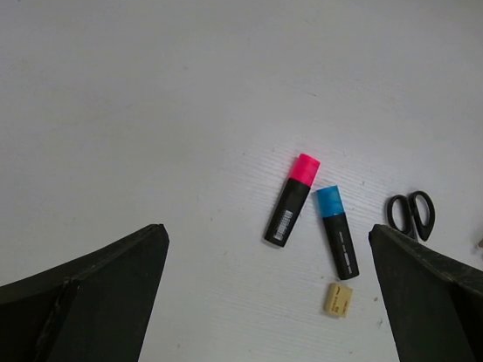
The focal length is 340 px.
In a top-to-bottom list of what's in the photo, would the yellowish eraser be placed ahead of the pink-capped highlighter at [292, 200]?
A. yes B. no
B. no
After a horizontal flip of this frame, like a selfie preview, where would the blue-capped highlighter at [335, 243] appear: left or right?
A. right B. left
B. left
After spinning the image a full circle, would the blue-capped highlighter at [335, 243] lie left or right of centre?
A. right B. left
A. right
